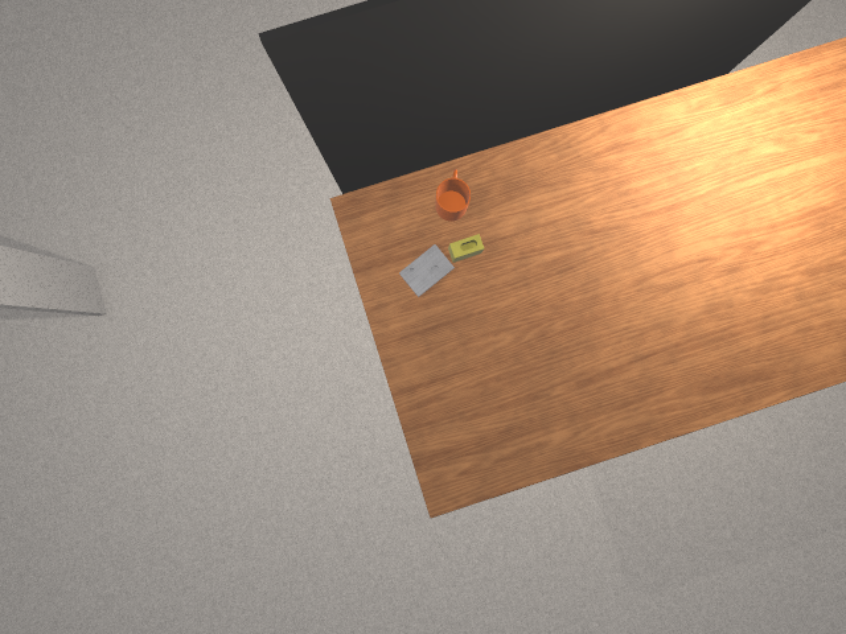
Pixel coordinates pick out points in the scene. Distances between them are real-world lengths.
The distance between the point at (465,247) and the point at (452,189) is 16.4 centimeters.
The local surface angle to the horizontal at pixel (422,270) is 1 degree.
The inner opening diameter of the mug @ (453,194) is 7.9 centimeters.
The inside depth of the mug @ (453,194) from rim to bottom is 8.1 centimeters.
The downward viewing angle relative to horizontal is 87 degrees.
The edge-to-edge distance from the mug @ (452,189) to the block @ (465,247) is 6.4 centimeters.
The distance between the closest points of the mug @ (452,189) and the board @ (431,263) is 7.1 centimeters.
